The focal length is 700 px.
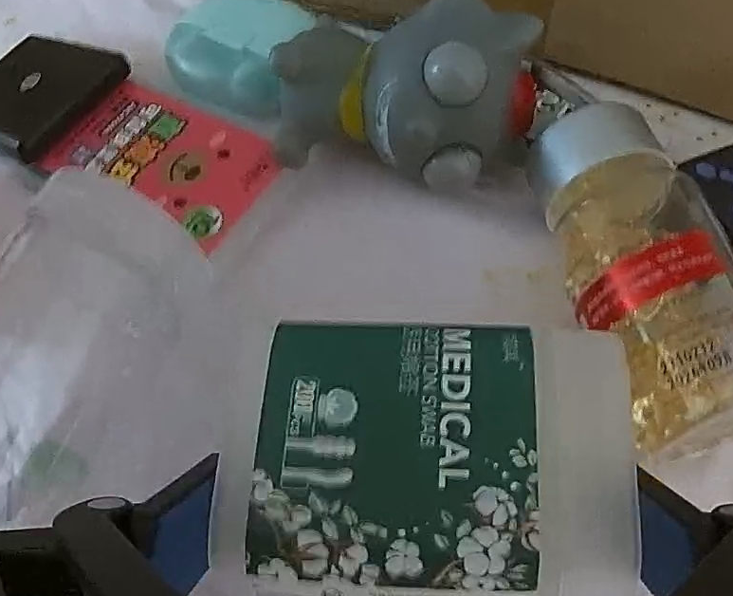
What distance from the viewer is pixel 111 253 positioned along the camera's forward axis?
156 mm

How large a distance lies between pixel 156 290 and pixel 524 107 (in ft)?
0.355

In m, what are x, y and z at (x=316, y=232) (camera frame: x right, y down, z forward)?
(-0.015, -0.019, 0.205)

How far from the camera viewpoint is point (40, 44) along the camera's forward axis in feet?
0.778

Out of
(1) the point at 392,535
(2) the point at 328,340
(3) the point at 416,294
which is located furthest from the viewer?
(3) the point at 416,294

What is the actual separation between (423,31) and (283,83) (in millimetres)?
44

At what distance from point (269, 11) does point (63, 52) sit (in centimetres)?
7.8

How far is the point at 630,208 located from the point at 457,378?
71mm

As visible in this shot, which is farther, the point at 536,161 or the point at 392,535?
the point at 536,161

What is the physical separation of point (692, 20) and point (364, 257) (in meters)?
0.130

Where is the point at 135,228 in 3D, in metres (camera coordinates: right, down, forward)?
(-0.053, -0.016, 0.156)

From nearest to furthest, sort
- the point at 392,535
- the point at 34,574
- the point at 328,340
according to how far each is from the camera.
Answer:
1. the point at 34,574
2. the point at 392,535
3. the point at 328,340

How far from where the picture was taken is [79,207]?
0.156m

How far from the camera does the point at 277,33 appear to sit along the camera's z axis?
0.220 metres

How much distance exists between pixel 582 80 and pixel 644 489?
0.171 m

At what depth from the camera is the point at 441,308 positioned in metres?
0.193

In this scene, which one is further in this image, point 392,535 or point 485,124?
point 485,124

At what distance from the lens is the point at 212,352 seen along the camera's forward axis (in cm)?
18.7

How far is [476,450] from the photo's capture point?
0.391 ft

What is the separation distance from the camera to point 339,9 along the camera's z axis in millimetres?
252

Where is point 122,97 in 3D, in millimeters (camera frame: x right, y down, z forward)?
(-84, -68, 225)

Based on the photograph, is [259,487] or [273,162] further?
[273,162]

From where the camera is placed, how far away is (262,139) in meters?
0.213
